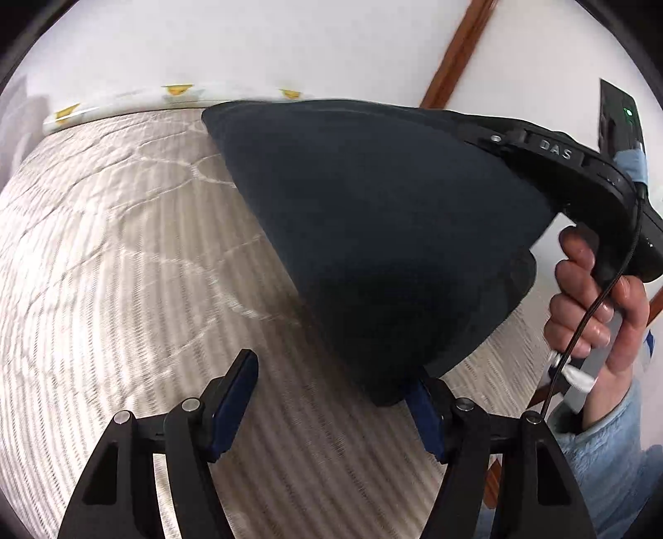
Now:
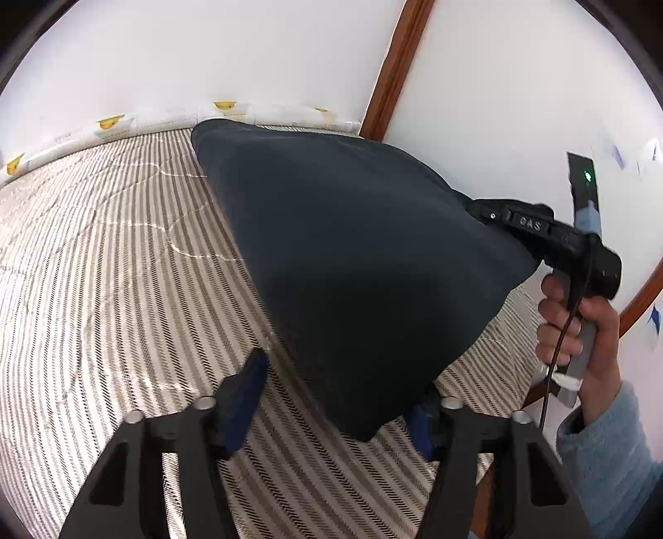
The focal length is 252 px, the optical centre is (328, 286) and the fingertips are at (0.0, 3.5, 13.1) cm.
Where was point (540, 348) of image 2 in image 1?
[552, 326]
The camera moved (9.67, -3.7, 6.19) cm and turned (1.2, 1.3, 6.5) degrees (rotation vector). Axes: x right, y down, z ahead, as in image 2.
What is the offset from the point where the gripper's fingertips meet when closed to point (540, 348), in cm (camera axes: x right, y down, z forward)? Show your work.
Match in image 1: (552, 326)
Lens distortion: too large to triangulate
Depth by eye ≈ 15.1 cm
Right of the camera ≈ 17.8 cm
Down from the camera ≈ 5.2 cm
Offset = (right, down, depth) − fingertips = (17.8, 5.2, 15.1) − (0.0, 3.5, 13.1) = (17.8, 1.7, 2.0) cm
Is that point where the fingertips would close? no
